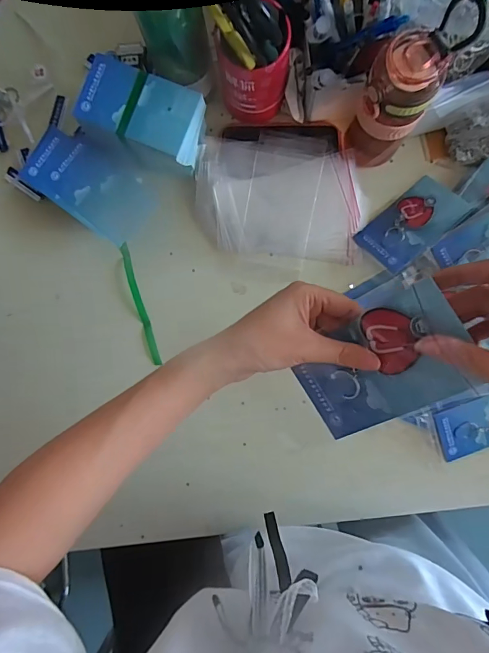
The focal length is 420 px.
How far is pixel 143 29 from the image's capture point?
46.3 centimetres

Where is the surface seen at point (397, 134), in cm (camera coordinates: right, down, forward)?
(17.6, -22.1, 48.0)

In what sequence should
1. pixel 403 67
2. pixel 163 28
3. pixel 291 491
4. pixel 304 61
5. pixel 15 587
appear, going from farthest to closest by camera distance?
pixel 291 491 → pixel 304 61 → pixel 163 28 → pixel 403 67 → pixel 15 587

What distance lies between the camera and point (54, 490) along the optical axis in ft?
0.93

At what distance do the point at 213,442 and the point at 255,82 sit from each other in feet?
1.54

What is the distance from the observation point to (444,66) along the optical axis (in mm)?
409

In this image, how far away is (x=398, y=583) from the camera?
1.255 ft

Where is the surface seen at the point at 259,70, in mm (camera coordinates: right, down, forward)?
(17, -292, 475)

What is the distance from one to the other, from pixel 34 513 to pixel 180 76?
1.647 ft

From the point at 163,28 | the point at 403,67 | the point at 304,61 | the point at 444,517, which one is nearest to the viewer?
the point at 403,67

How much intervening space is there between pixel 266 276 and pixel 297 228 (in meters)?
0.08

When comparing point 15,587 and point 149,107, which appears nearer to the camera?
point 15,587

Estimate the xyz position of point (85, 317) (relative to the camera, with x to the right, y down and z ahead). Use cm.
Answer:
(-24.2, -1.4, 63.1)

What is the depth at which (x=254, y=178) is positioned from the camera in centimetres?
56.7

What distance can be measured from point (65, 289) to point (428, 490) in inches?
23.34

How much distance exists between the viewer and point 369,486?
58.3cm

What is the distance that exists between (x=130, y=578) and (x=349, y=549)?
23.26 inches

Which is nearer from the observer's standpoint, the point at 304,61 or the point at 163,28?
the point at 163,28

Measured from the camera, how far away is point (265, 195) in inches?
22.47

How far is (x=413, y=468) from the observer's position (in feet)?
1.91

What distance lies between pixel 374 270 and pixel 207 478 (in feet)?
1.23

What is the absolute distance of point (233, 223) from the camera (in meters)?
0.58

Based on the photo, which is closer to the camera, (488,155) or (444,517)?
(488,155)
